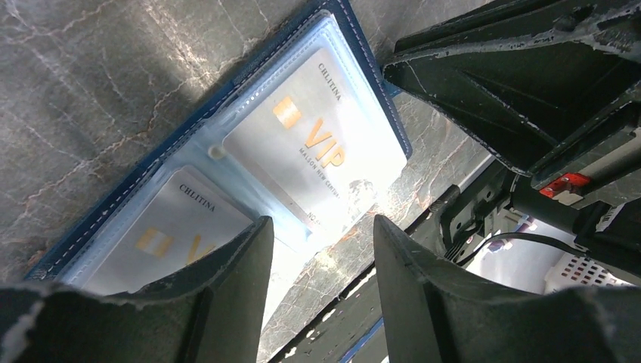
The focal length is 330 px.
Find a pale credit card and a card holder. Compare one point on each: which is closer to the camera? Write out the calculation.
Pale credit card: at (308, 143), depth: about 13.9 cm
Card holder: at (203, 151), depth: about 11.9 cm
Compare the depths: 11.9 < 13.9
Answer: card holder
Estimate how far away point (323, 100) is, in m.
0.135
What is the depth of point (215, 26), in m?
0.112
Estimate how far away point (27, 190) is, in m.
0.099
